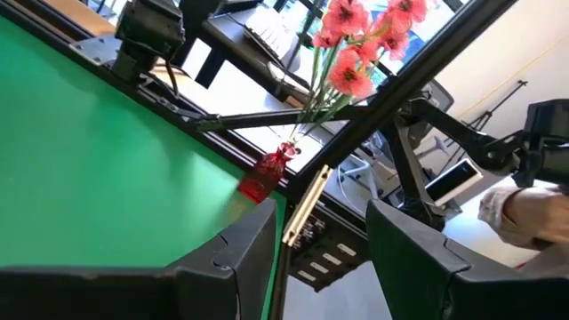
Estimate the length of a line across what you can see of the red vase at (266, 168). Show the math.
Physical size ~ 5.3 cm
Edge pixels: (258, 161), (279, 180)
Size in pixels = sqrt((279 - 258)**2 + (180 - 161)**2) = 28 px
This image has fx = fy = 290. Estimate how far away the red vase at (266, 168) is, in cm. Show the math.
Depth = focal length * physical size / size in pixels = 290 * 5.3 / 28 = 54.9 cm
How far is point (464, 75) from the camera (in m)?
2.884
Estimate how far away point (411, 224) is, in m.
0.081
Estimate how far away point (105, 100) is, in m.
0.445
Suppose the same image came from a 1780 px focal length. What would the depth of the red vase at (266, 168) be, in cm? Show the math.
Depth = focal length * physical size / size in pixels = 1780 * 5.3 / 28 = 336.9 cm
